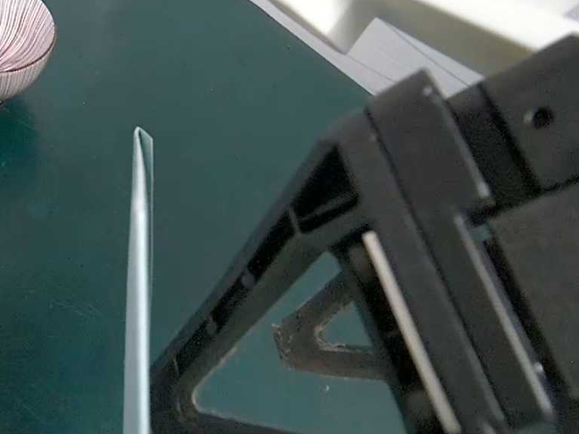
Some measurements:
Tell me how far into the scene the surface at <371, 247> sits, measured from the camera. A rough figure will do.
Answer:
9 cm
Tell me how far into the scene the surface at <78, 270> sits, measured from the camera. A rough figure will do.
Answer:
29 cm
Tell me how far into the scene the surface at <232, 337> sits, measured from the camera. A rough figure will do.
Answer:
11 cm
